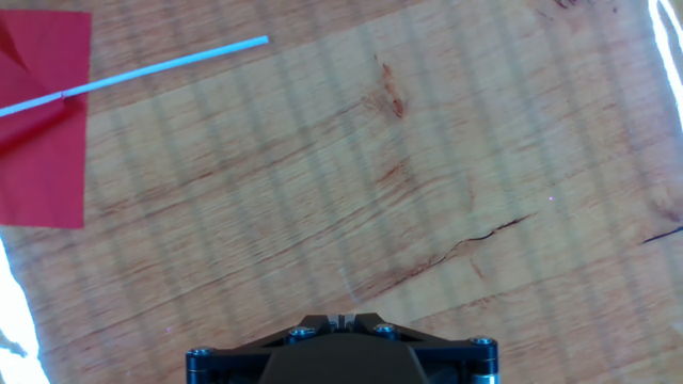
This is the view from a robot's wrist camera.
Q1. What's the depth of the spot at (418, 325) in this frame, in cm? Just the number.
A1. 44.4

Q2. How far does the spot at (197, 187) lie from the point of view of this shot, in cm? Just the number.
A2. 44.4

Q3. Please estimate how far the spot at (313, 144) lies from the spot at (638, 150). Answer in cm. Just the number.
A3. 29.4

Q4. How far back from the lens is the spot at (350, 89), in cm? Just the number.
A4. 43.9

